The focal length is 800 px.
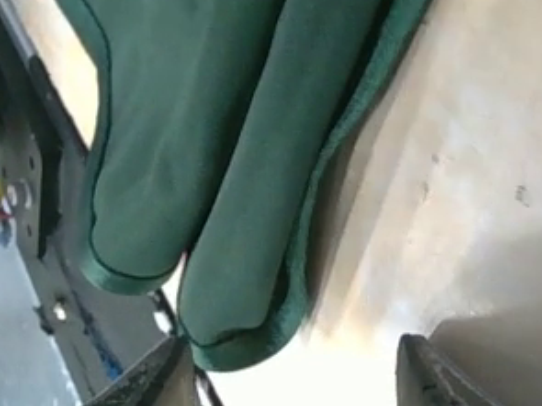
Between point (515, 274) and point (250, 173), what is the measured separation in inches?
2.23

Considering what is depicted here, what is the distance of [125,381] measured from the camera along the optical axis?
11.7cm

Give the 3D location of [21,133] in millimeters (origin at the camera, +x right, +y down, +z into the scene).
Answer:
(-107, -30, 350)

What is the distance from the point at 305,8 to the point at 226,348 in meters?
0.083

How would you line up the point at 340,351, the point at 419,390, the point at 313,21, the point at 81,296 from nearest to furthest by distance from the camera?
the point at 419,390
the point at 313,21
the point at 340,351
the point at 81,296

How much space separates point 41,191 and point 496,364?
9.96 inches

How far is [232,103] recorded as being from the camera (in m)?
0.166

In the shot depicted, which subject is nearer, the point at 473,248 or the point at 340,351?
the point at 473,248

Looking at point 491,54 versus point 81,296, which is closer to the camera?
point 491,54

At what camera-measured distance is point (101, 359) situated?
1.046 ft

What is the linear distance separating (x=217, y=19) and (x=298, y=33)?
0.027 meters

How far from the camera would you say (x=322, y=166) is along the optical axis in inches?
6.04

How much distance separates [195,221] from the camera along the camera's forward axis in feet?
0.619

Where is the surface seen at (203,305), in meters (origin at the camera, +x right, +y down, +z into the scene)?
(-0.015, 0.023, 0.177)

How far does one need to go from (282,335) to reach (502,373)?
0.060 m

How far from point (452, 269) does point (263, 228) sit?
42mm

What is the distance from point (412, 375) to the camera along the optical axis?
0.402 feet

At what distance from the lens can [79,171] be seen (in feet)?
1.025

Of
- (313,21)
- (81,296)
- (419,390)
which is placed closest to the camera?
(419,390)

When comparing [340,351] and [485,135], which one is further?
[340,351]

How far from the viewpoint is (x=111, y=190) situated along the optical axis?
21.2 centimetres

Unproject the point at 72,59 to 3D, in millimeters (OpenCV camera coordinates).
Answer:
(-72, -52, 298)

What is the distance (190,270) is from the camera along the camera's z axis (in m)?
0.181
